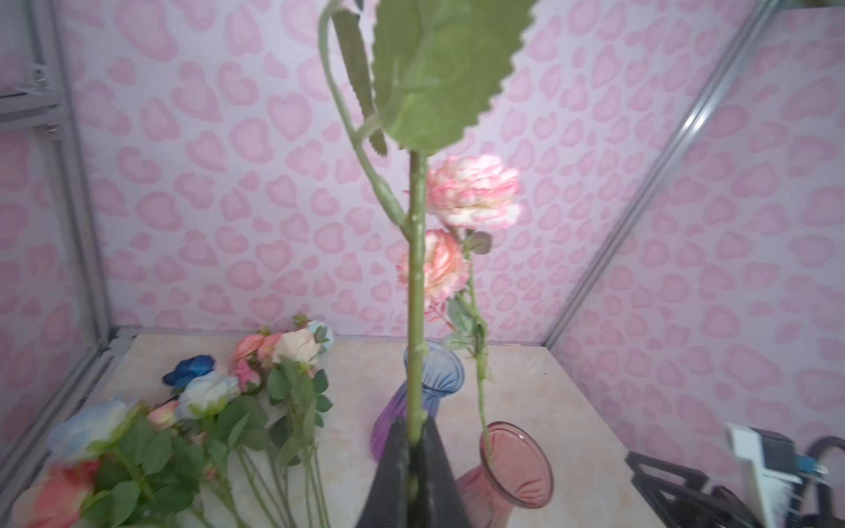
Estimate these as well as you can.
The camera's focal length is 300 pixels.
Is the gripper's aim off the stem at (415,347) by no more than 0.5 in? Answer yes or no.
No
